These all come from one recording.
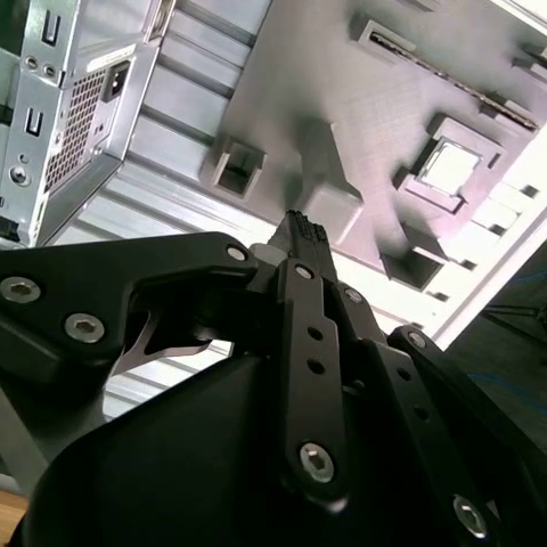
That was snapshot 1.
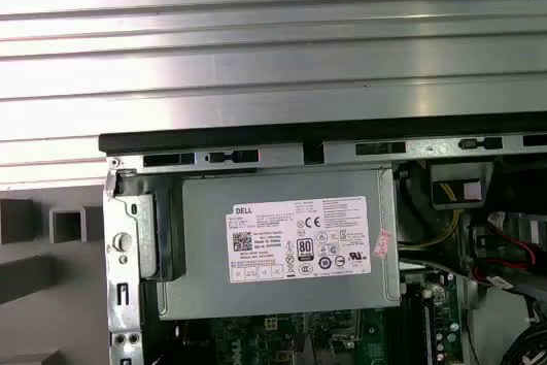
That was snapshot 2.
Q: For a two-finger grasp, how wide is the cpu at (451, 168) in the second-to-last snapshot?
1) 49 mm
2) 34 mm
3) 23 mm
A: 2)
